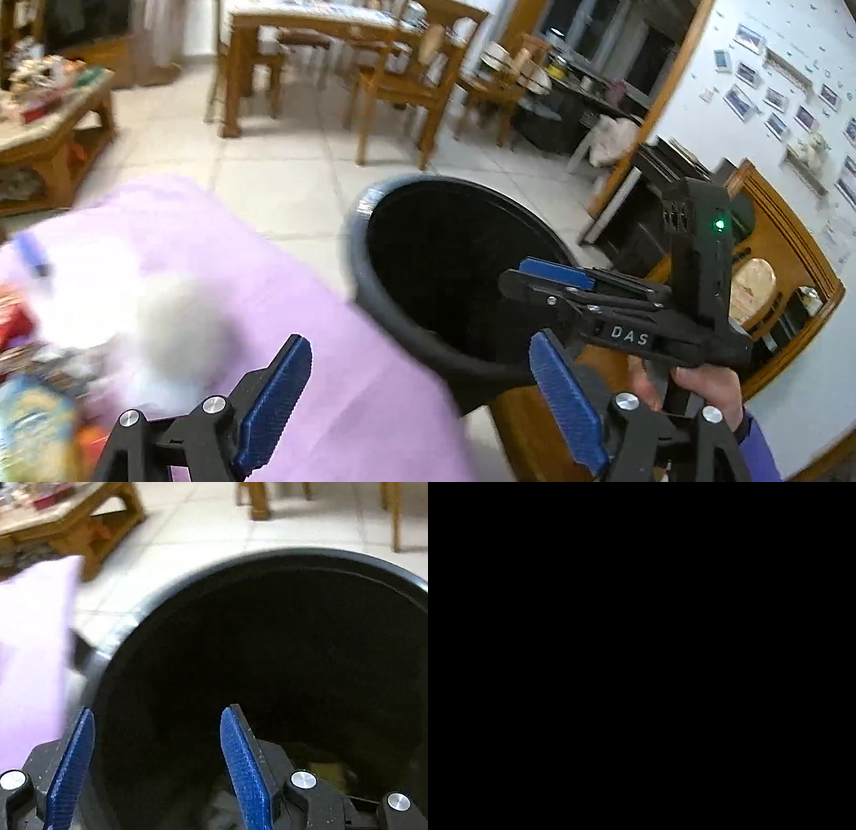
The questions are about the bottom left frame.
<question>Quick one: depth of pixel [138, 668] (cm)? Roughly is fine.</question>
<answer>approximately 25 centimetres</answer>
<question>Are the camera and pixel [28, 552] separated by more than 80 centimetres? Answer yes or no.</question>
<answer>yes</answer>
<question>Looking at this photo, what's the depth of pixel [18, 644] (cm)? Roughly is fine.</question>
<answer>approximately 29 centimetres</answer>
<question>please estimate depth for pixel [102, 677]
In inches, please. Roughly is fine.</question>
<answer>approximately 9 inches</answer>
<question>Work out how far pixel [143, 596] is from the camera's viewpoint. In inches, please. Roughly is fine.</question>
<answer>approximately 62 inches</answer>
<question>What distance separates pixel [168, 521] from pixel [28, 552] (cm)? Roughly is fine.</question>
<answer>approximately 99 centimetres</answer>
